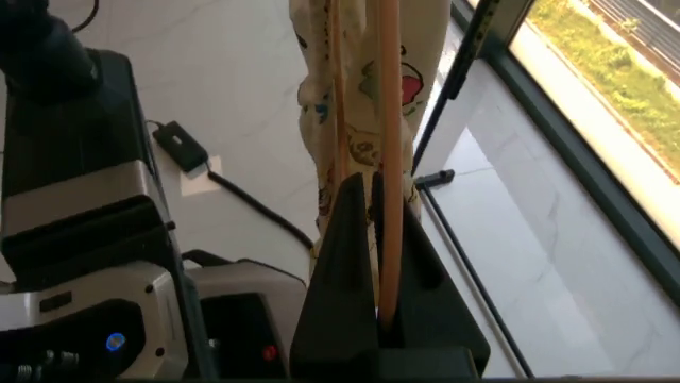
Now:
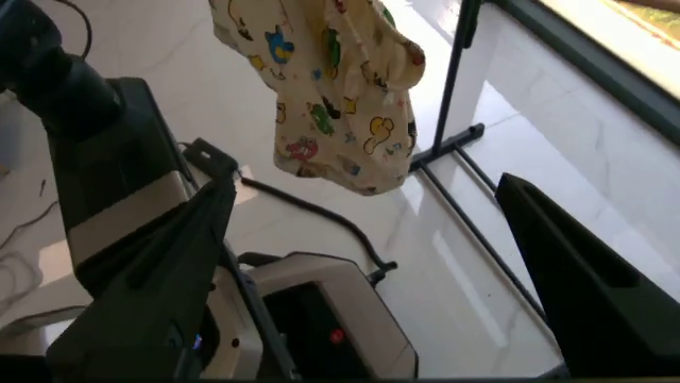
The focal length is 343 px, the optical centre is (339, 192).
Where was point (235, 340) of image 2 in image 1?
[160, 350]
